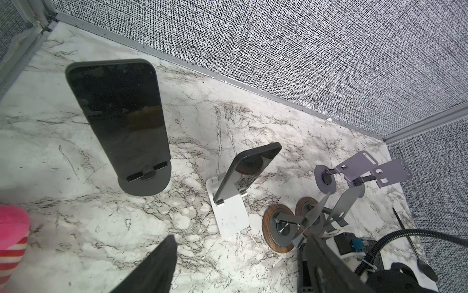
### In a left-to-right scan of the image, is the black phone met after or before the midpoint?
before

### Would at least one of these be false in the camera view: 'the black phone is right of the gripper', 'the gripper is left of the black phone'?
yes

